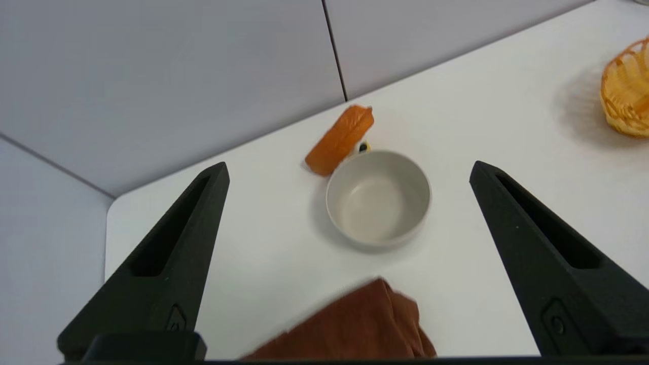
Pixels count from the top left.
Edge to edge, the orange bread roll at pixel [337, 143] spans 1.5 inches.
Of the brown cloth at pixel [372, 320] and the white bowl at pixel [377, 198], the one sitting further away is the white bowl.
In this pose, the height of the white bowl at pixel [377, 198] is 1.7 inches.
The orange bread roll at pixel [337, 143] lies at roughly 16.2 inches from the camera.
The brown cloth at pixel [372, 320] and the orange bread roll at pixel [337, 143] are 8.3 inches apart.
